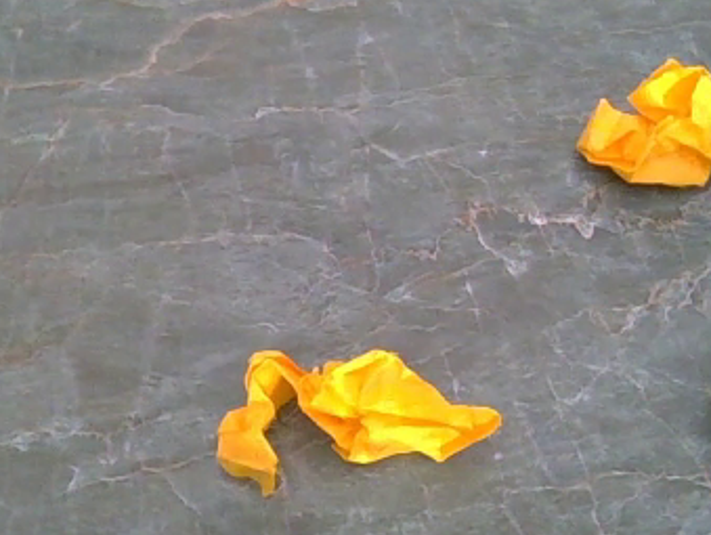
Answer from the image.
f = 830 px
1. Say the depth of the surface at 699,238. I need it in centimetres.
23.2
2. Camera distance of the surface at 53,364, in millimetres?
211
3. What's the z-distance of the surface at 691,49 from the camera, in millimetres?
286
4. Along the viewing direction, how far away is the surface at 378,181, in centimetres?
25.0
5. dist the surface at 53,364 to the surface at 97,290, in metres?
0.025
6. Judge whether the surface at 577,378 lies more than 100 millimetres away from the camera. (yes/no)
yes
